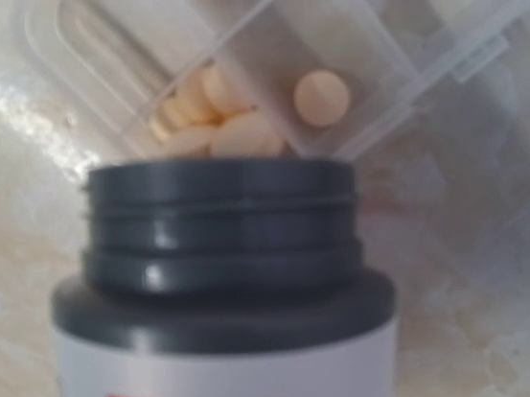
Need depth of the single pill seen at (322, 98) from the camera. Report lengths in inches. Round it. 4in.
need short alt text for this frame A blurry close-up of an open dark-necked bottle in front of a clear compartment box holding pale orange tablets.
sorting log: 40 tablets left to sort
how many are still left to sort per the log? 40 tablets
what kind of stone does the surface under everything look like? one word Marble
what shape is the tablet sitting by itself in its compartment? It looks round.
